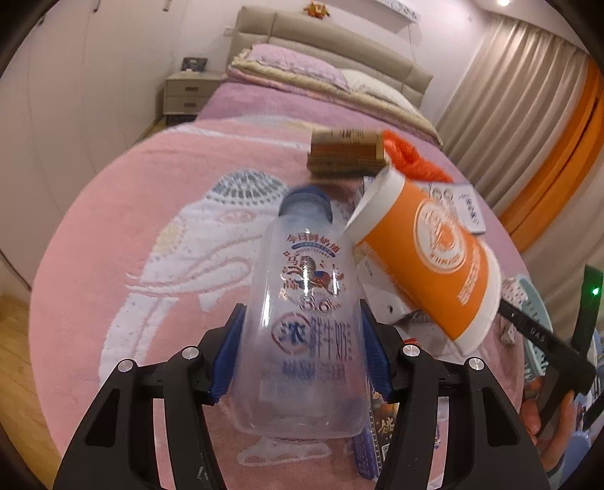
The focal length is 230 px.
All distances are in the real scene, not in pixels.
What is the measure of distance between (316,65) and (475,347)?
1717mm

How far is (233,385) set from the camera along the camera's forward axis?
7.6cm

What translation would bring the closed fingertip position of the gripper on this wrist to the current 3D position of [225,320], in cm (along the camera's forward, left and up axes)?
(0.8, 5.0, -1.0)

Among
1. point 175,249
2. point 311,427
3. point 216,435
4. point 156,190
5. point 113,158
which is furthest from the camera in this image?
point 113,158

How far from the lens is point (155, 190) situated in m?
0.176

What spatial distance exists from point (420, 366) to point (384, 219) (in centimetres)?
8.2

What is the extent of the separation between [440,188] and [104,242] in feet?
1.018

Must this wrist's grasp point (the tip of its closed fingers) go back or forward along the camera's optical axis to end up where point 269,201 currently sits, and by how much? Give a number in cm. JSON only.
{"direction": "forward", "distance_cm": 7.6}

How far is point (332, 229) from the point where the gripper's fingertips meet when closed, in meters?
0.051

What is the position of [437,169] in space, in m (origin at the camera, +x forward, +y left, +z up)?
(0.257, -0.177, 0.107)

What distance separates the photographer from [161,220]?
162mm

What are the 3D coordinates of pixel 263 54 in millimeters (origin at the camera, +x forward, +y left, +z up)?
(1105, 259, 1282)

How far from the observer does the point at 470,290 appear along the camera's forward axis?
12.1cm

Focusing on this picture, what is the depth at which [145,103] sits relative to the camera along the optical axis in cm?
115.8

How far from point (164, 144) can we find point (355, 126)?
1102 mm

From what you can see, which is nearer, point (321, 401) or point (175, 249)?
point (321, 401)

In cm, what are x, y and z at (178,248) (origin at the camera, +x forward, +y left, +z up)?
(15.5, 9.2, 0.1)

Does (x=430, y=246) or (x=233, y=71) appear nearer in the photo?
(x=430, y=246)

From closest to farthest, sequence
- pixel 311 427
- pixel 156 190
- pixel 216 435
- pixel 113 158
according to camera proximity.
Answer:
pixel 311 427 < pixel 216 435 < pixel 156 190 < pixel 113 158

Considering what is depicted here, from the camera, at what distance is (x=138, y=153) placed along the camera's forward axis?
0.647 ft

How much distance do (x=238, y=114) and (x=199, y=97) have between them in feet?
3.721

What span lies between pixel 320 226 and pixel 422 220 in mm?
61

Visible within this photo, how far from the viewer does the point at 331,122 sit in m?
0.987

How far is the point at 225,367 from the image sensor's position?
0.075m

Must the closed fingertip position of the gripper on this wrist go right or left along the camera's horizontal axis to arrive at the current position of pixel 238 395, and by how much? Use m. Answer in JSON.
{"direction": "left", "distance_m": 0.024}

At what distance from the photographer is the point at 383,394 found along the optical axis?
0.066 meters

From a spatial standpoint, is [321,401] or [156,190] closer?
[321,401]
